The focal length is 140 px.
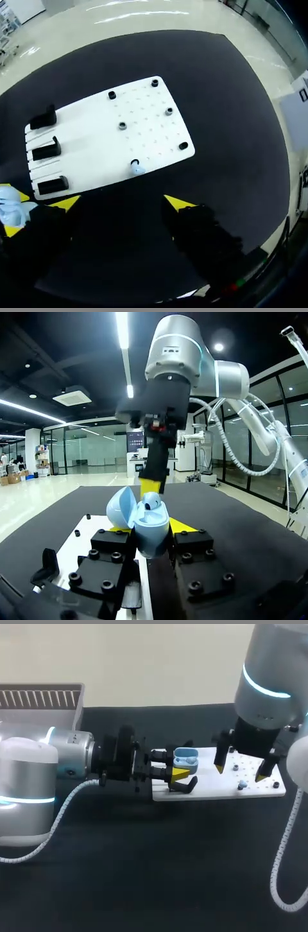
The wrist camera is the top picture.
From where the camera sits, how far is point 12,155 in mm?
173

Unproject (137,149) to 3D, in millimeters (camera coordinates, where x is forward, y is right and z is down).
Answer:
(207, -25, -7)

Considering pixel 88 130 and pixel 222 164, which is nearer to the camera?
pixel 88 130

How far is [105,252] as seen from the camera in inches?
7.07

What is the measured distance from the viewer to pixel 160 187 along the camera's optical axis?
0.685 feet

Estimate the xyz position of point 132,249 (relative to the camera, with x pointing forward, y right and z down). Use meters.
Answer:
(0.188, -0.026, 0.162)

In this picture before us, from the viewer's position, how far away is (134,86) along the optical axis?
0.221 m

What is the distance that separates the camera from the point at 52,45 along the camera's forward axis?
7.26 inches

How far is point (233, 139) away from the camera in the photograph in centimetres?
24.2

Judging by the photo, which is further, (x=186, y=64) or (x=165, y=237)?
(x=186, y=64)

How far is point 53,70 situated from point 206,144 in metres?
0.380

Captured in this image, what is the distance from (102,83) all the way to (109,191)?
7.76 inches

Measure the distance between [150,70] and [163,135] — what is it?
0.459 ft

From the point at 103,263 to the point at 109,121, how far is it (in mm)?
258

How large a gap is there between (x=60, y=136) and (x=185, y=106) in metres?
0.230

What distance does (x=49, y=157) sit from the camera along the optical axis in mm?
173

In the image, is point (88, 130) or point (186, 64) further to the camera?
point (186, 64)

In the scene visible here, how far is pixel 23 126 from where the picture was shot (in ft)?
0.610

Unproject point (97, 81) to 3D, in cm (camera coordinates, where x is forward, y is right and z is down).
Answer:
(22.0, -10.3, -14.1)

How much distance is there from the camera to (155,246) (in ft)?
0.636

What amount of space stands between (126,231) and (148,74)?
289mm
